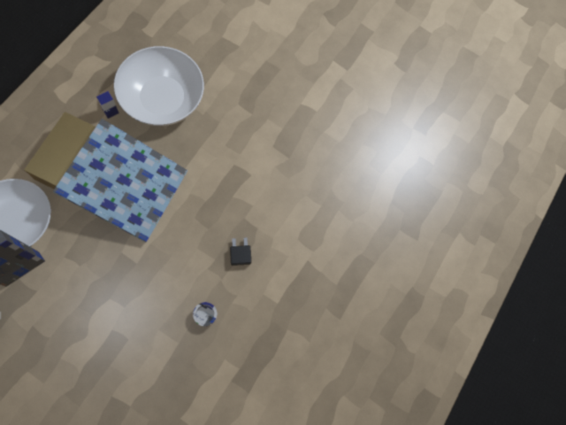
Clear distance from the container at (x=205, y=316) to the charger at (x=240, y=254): 8 cm
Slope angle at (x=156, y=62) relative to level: 40°
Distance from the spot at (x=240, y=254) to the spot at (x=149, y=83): 41 cm
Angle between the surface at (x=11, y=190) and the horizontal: 37°
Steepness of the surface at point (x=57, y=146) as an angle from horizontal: 0°
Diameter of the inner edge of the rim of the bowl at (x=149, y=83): 17 cm
